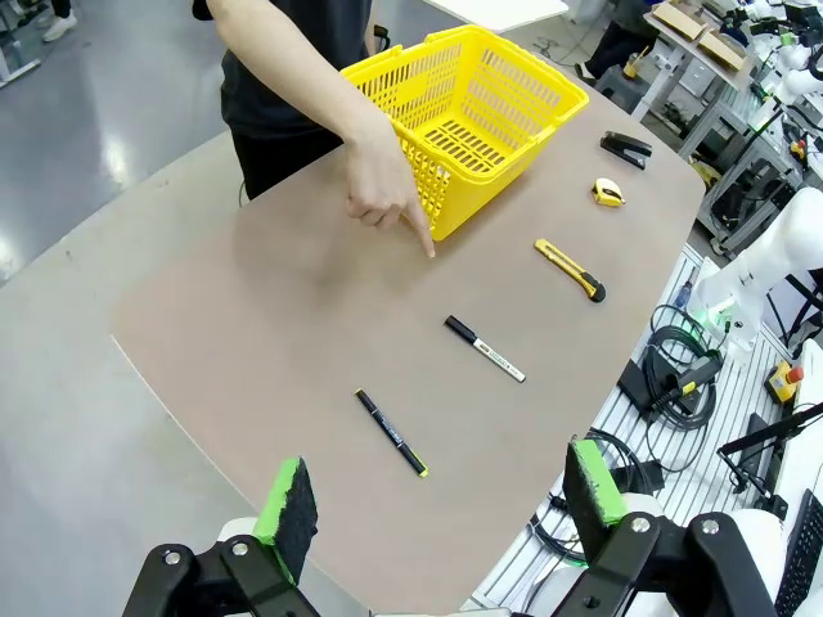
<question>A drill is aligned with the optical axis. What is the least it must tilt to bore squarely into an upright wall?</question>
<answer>60°.</answer>
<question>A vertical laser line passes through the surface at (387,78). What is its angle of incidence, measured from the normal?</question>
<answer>83°.</answer>
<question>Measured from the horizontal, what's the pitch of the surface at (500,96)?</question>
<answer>84°.</answer>
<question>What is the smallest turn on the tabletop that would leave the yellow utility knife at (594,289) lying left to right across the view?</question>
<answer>45°.</answer>
